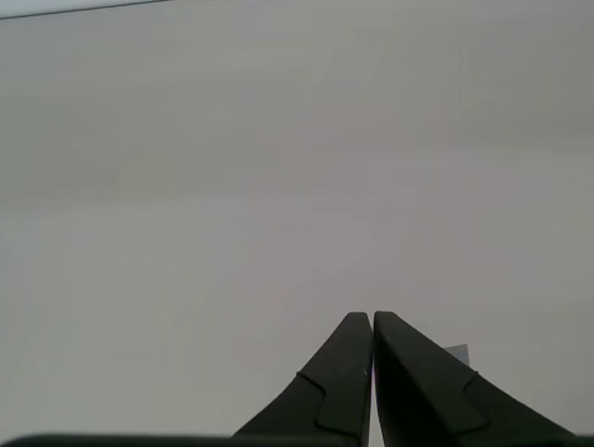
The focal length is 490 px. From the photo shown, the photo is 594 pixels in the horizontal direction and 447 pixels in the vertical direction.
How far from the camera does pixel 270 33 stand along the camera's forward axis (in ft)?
1.12

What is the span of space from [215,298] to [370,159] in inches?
5.03

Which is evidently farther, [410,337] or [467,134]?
[467,134]

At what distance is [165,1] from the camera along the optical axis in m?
0.36

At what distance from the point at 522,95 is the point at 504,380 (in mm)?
176

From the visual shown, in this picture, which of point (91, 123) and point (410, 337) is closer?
point (410, 337)

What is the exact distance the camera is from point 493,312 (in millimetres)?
273

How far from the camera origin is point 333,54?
1.090 feet

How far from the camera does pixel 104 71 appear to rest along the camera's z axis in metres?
0.35

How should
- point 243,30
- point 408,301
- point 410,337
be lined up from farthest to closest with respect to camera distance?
1. point 243,30
2. point 408,301
3. point 410,337

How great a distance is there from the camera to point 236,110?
0.33 m

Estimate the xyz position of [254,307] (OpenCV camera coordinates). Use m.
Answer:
(-0.025, 0.050, 0.291)

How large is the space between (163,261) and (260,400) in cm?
10.3

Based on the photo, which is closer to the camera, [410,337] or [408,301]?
[410,337]

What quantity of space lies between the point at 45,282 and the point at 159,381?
9.7cm

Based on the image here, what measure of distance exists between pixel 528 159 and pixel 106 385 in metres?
0.29

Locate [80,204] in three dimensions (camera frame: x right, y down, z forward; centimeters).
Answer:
(-13.9, -1.2, 32.3)

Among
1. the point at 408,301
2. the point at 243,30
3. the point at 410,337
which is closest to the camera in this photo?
the point at 410,337

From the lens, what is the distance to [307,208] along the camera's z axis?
304 mm

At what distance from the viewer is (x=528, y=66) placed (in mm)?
312

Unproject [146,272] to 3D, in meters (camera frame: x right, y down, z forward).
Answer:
(-0.092, 0.030, 0.305)

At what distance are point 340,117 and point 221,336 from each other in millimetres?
155

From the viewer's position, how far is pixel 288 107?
325 millimetres
